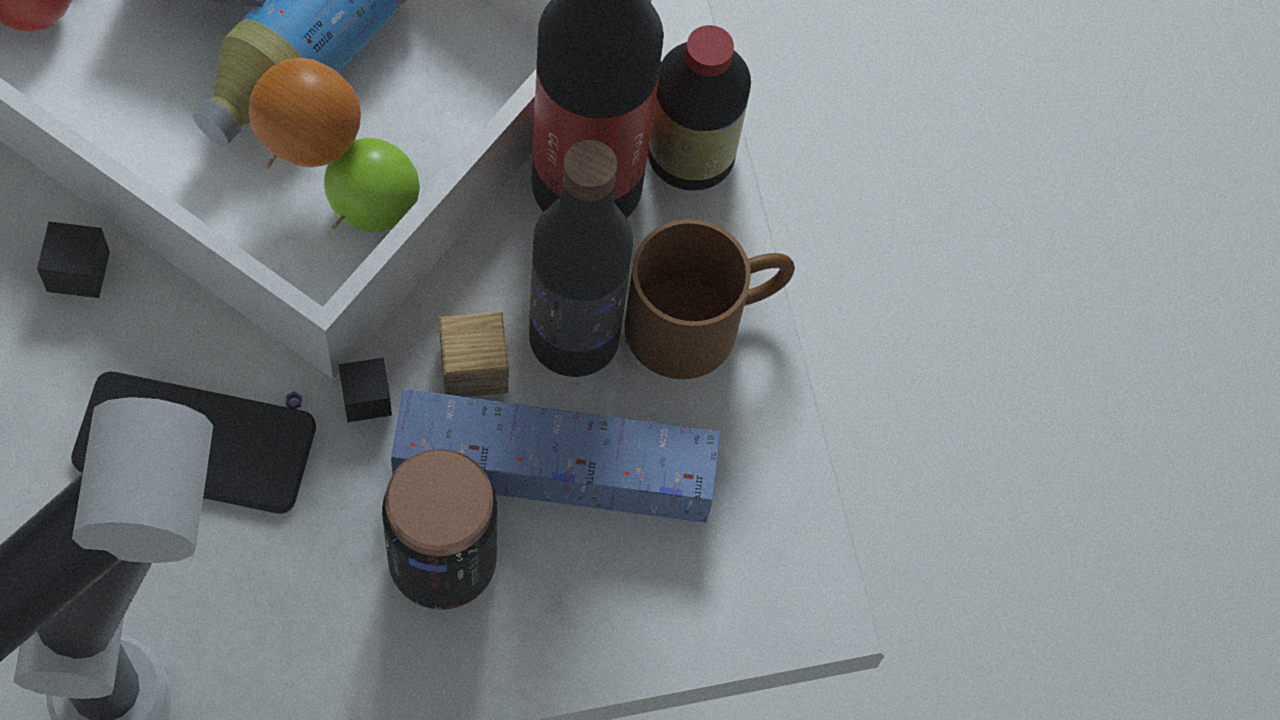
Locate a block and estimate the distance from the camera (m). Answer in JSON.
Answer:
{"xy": [474, 354], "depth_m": 1.351}

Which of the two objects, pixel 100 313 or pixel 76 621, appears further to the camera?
pixel 100 313

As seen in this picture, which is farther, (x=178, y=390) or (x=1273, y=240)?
(x=1273, y=240)

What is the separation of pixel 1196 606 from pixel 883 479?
34.3 cm

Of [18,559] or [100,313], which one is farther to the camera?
[100,313]

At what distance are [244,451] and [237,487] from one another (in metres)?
0.024

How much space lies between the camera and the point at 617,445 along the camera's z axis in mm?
1331

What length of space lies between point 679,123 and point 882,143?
103.2 centimetres

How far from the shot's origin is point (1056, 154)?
239.0 centimetres

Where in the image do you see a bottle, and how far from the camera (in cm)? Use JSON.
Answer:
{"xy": [580, 267], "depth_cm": 125.8}

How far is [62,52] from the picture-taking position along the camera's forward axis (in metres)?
1.463

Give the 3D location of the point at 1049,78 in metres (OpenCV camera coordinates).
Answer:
(0.466, -0.321, 2.430)

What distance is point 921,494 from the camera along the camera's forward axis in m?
2.212

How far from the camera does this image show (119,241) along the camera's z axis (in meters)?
1.411

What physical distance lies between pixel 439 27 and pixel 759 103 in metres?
0.941

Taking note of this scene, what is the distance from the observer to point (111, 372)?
1364 millimetres

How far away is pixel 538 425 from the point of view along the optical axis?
1.333 m

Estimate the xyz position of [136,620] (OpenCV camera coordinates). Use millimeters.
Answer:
(-309, 160, 1308)

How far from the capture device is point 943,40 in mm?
2441
